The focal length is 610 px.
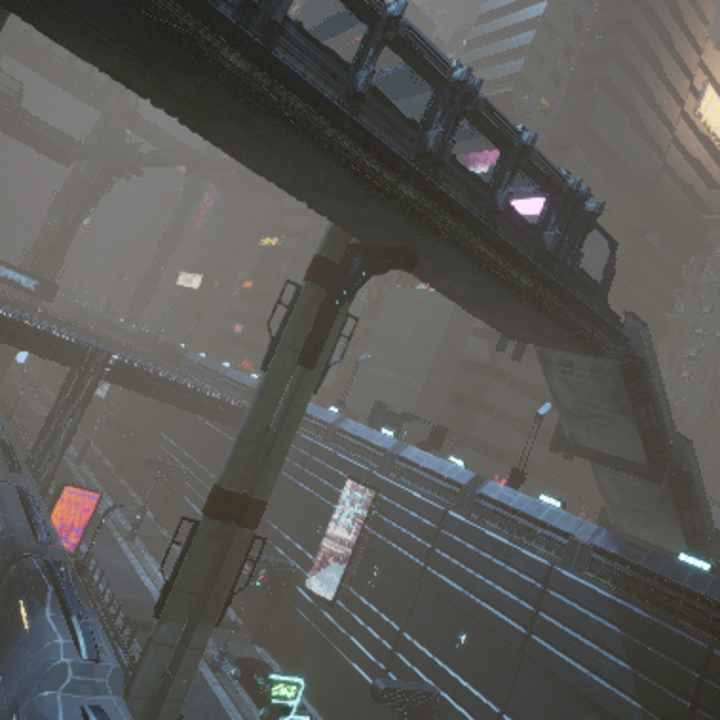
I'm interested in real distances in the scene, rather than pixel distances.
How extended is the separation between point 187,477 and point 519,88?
44.0 meters

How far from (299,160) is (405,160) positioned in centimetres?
300

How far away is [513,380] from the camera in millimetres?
53665

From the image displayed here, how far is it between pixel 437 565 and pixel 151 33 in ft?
84.6

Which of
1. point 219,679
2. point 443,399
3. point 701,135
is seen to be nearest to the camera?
point 219,679

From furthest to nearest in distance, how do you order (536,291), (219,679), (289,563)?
(289,563) > (219,679) > (536,291)

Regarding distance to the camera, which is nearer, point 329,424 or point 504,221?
point 504,221

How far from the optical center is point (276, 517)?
40695 mm

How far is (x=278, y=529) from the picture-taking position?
40006 mm

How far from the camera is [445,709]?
2752 cm

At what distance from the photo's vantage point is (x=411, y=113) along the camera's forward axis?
23693mm

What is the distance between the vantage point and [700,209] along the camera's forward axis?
6864 centimetres

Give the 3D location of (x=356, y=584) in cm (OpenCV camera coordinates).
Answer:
(-35, 1180, 3380)

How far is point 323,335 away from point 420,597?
1545 cm

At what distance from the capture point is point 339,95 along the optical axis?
1495 centimetres

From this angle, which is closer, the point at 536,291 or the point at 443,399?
the point at 536,291

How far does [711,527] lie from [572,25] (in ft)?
149

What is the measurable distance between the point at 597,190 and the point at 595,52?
12606 millimetres

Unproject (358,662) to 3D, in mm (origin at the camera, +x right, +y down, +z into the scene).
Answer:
(-240, 14759, 31640)

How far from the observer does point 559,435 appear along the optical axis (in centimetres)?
3203

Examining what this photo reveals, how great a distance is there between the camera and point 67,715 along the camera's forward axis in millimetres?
18029

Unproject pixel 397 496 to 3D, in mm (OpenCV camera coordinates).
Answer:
(1899, 7150, 33552)

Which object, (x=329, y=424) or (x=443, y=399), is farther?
(x=443, y=399)
